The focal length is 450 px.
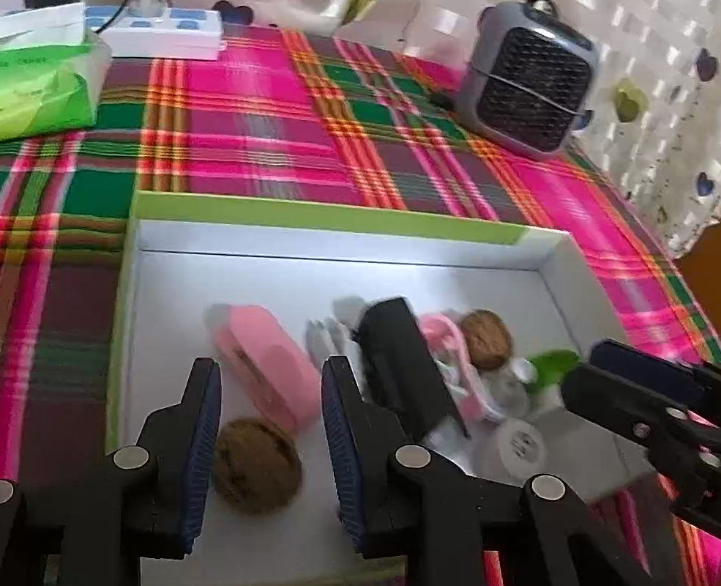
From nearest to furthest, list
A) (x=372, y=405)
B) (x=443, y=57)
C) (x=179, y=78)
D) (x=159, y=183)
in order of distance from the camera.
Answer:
(x=372, y=405), (x=159, y=183), (x=179, y=78), (x=443, y=57)

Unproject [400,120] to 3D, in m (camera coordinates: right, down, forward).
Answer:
(0.038, -0.143, 0.360)

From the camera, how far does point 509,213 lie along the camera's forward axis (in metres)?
0.32

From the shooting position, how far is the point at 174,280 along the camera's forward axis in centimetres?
18.3

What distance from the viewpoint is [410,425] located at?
0.503ft

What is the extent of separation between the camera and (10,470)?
0.11 m

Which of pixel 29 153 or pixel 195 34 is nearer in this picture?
pixel 29 153

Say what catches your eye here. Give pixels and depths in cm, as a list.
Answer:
- pink clip (271,381): 14.7 cm
- shallow white box (557,271): 26.4 cm
- walnut (257,465): 12.5 cm

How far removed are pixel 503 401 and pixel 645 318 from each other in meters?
0.21

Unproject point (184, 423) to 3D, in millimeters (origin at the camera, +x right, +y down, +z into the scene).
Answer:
(-36, 28, 88)

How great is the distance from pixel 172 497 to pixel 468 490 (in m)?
0.05

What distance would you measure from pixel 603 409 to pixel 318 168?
8.38 inches

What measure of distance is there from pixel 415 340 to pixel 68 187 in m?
0.19

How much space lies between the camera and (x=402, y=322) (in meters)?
0.18

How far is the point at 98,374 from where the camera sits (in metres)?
0.15

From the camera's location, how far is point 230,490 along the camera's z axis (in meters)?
0.12

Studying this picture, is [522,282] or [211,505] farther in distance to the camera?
[522,282]

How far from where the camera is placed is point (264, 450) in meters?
0.13
